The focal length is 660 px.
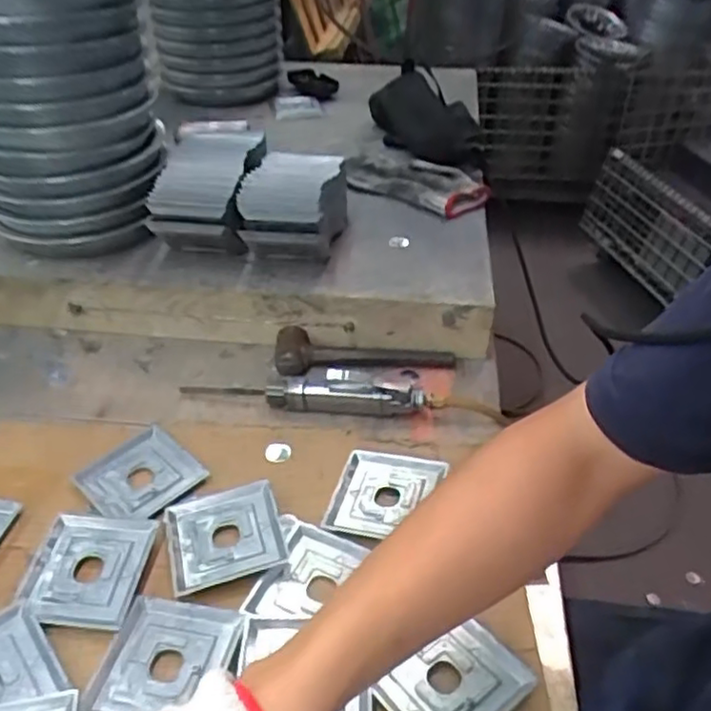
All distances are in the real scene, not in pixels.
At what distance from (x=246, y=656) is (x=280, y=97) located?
843mm

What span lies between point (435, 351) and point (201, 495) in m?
0.279

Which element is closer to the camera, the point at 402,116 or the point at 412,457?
the point at 412,457

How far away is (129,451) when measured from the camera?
59.9 centimetres

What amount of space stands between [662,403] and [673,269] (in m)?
1.477

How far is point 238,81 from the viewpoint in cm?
102.1

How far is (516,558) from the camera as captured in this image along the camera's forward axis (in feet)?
1.169

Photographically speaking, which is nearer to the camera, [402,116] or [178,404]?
[178,404]

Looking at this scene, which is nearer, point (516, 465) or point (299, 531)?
point (516, 465)

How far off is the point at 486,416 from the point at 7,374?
50.9cm

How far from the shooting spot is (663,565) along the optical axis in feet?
4.081

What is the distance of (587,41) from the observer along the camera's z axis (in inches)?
74.41

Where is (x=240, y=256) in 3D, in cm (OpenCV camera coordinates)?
(-12.6, -10.8, 72.2)

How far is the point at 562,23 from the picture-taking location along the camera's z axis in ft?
6.595

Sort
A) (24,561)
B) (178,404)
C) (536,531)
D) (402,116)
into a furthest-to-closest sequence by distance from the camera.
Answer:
(402,116) > (178,404) > (24,561) > (536,531)

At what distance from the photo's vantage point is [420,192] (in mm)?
816

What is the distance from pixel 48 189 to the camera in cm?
69.5

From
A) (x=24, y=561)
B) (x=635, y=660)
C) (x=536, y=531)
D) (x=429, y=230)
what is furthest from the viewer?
(x=429, y=230)

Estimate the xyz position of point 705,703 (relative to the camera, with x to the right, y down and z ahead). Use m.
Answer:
(0.234, 0.233, 0.441)

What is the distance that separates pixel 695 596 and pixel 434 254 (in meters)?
0.934

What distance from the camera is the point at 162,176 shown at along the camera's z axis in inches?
27.96

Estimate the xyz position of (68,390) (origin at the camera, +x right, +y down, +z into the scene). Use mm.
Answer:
(-301, 36, 691)

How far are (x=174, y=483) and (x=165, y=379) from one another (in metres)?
0.142
